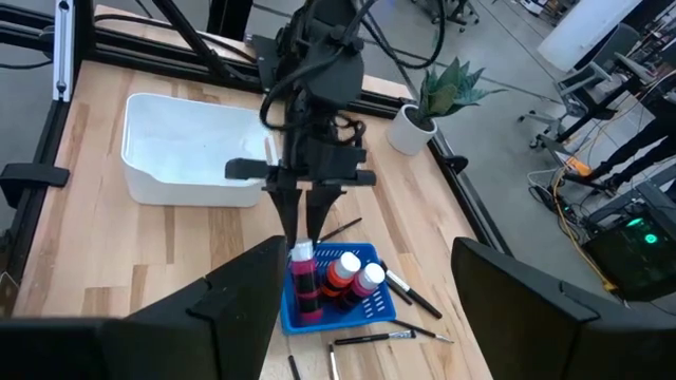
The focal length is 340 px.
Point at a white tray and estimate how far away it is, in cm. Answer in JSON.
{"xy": [184, 135], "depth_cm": 54.0}
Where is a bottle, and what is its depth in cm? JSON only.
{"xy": [370, 278], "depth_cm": 41.9}
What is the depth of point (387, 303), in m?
0.467
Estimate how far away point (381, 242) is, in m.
0.605
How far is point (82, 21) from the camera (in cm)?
52.5
